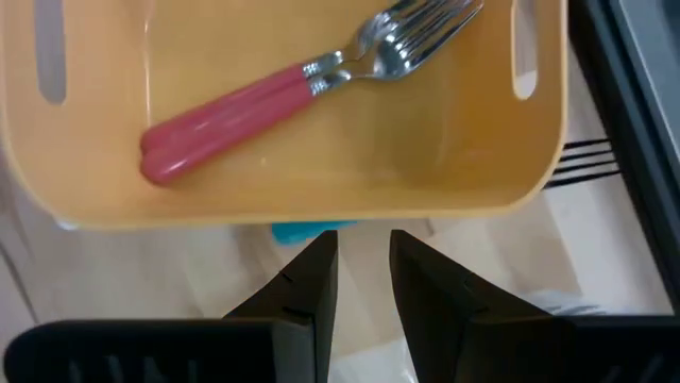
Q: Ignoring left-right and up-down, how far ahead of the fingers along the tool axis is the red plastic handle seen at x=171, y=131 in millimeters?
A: 81 mm along the approach axis.
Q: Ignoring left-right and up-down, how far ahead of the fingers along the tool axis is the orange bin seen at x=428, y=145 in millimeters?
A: 98 mm along the approach axis.
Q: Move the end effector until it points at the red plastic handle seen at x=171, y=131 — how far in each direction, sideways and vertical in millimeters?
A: I'd say 97 mm left and 21 mm up.
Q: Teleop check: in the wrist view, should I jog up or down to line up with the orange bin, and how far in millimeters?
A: Estimate: 10 mm up.
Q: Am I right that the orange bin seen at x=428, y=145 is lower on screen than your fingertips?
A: No.
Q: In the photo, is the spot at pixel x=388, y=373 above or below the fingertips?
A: The spot at pixel x=388, y=373 appears below the fingertips in the photo.
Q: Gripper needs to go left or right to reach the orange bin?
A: right
